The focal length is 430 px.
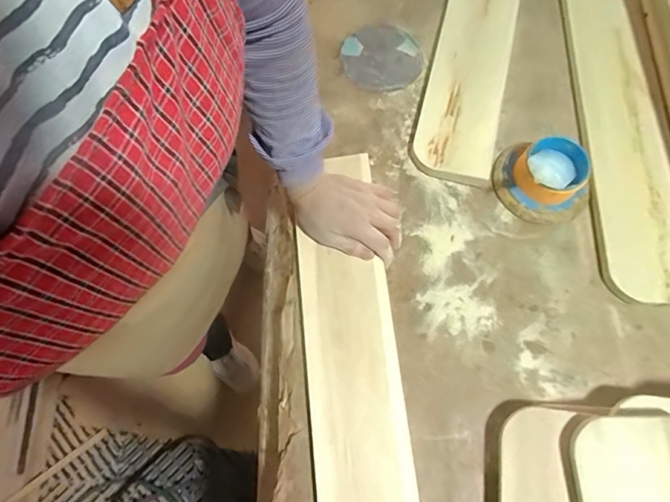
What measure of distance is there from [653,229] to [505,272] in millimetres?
181

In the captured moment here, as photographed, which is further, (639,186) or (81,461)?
(81,461)

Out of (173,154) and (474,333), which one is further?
(474,333)

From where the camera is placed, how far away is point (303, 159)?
44.2 cm

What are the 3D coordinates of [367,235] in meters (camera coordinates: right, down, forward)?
(0.036, -0.017, 0.485)

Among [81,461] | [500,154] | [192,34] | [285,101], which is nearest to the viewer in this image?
[192,34]

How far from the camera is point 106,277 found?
20.7 cm

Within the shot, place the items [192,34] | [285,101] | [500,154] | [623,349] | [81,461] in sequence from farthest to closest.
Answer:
[81,461], [500,154], [623,349], [285,101], [192,34]

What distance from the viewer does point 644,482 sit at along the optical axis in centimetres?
40.2

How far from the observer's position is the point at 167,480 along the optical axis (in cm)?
118.6

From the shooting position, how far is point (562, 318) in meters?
0.507

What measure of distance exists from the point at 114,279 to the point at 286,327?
0.317 m

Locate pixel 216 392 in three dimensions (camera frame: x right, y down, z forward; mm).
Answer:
(-330, 391, 1220)

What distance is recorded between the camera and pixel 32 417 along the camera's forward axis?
1.208 metres

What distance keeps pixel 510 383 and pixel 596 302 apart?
0.466ft

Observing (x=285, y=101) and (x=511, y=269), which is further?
(x=511, y=269)

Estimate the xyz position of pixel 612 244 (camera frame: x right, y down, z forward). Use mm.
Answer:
(333, -9, 532)

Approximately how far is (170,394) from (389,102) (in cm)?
102.2

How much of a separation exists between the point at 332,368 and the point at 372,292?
9.5cm

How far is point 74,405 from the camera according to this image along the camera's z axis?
1.217 m

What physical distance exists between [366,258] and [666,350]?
1.132ft

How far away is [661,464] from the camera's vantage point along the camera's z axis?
1.311 feet

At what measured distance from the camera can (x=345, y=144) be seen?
57.1 centimetres
